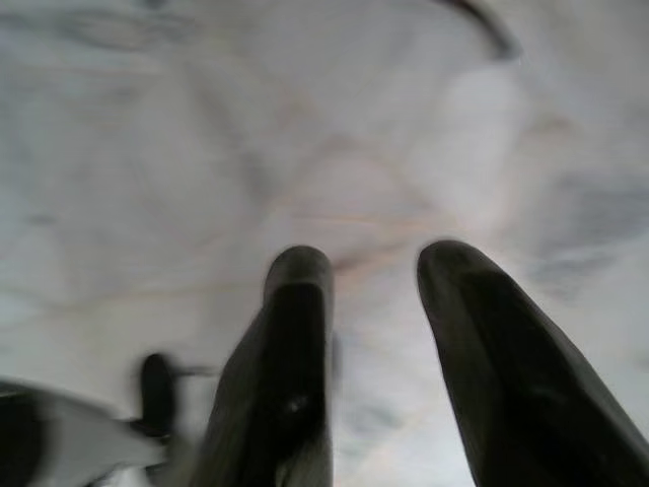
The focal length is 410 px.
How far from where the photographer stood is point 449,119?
728mm

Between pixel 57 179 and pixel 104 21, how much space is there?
30.8 centimetres

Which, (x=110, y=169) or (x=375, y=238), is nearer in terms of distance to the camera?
(x=375, y=238)

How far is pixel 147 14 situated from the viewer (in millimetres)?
774

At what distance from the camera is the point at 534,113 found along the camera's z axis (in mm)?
740

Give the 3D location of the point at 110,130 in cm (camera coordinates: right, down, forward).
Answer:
(-39.3, -19.9, 76.2)

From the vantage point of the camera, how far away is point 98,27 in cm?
77.9

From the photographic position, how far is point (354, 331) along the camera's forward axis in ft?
2.081

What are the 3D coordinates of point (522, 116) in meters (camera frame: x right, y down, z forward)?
(0.353, -0.218, 0.737)

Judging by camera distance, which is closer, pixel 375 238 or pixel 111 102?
pixel 375 238

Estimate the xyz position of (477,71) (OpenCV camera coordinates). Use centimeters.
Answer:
(27.6, -30.2, 74.9)

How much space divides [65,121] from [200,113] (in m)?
0.259

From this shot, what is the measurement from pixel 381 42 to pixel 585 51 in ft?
1.223

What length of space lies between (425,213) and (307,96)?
0.296 meters

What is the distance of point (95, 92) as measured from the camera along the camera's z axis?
0.770 m

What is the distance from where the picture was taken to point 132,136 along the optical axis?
0.757m

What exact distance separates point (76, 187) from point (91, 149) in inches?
2.91

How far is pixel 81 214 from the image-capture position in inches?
29.58

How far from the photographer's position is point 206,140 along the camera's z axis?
0.743 meters

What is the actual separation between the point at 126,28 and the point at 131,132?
0.199 metres
